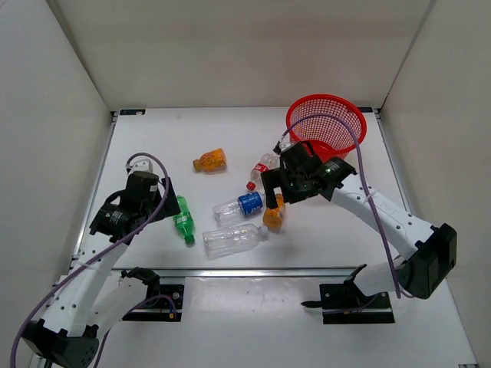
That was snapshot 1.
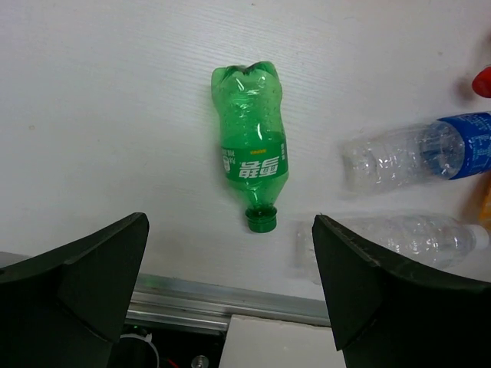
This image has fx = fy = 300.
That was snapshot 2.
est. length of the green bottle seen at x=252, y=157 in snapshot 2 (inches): 6.1
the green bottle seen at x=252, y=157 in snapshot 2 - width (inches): 2.3
